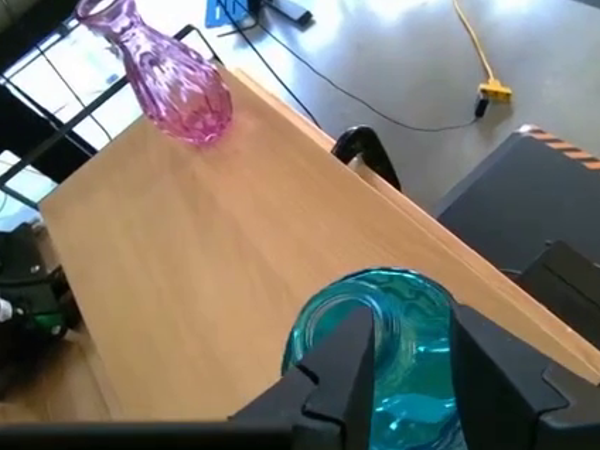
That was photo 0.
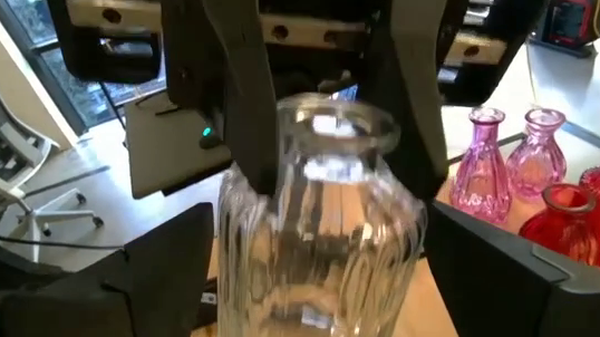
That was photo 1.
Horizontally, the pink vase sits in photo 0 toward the left.
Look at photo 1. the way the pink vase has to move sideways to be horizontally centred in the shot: left.
